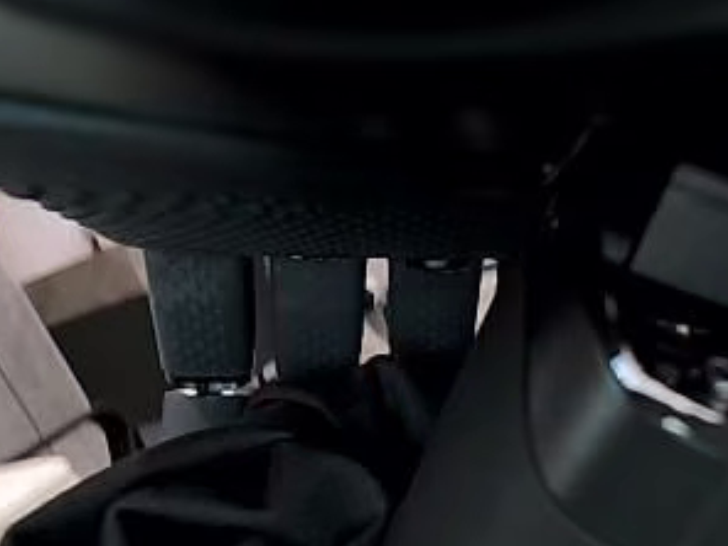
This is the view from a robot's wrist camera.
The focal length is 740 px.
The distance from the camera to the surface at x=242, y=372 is 12.5 centimeters.
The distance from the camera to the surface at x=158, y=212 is 7.6 centimeters.
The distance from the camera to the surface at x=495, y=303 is 6.5 centimeters.
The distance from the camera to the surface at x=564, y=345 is 5.4 centimeters.
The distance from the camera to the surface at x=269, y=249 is 8.6 centimeters.
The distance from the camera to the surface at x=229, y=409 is 11.7 centimeters.
